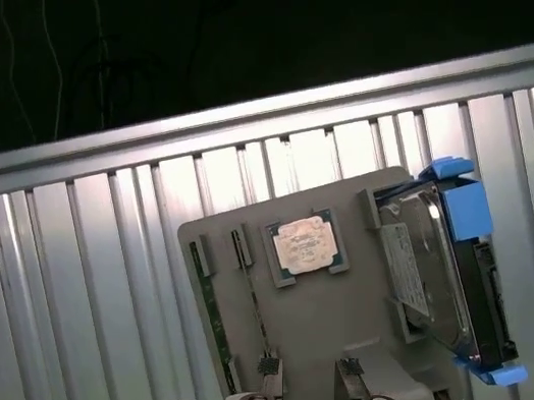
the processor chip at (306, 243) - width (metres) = 0.050
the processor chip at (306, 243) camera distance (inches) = 13.2
